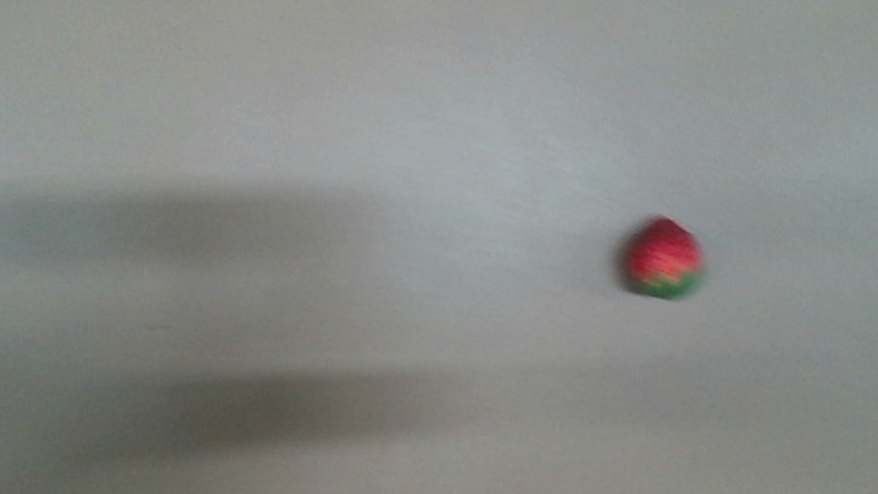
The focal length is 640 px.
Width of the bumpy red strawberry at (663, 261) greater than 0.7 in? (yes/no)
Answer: yes
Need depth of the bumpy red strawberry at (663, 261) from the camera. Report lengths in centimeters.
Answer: The camera is 28.5 cm from the bumpy red strawberry at (663, 261).
